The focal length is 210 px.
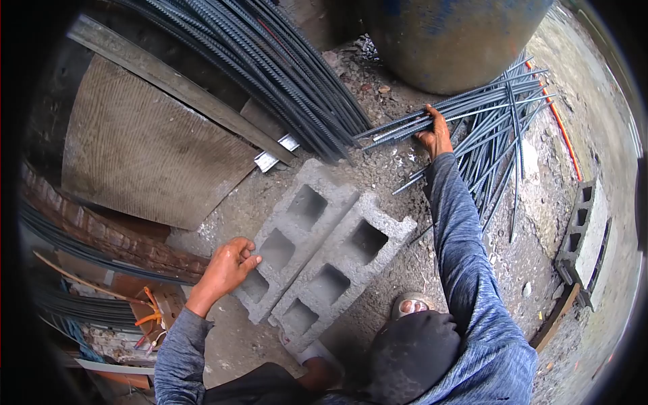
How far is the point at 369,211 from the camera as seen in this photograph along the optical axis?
1.253ft

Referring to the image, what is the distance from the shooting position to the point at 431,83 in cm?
46.7

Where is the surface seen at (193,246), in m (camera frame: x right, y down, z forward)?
(-0.545, 0.167, 0.651)

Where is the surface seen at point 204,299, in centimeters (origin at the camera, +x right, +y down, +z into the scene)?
(-22.0, 16.1, 27.0)

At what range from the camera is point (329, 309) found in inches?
15.03

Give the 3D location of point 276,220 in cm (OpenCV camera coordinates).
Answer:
(-12.2, 3.6, 41.9)

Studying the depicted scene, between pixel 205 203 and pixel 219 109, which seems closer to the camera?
pixel 219 109

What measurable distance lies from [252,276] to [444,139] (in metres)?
0.59

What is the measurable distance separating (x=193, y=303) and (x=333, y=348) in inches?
18.50

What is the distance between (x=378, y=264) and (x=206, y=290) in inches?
12.45

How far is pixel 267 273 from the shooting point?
0.41 metres

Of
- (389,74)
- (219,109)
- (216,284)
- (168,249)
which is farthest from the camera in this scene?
(389,74)

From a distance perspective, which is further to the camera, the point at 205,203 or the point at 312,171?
the point at 205,203

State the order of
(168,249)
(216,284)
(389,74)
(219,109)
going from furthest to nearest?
(389,74) > (168,249) > (219,109) > (216,284)

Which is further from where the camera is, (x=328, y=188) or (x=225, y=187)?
(x=225, y=187)

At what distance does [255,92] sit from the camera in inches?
13.40

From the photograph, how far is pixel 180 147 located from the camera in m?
0.39

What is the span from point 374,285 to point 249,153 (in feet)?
1.68

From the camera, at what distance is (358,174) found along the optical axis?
1.914ft

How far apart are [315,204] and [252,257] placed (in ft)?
0.67

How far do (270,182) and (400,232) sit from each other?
42.0 cm

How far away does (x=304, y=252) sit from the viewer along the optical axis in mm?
395

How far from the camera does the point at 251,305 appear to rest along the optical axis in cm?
41.2
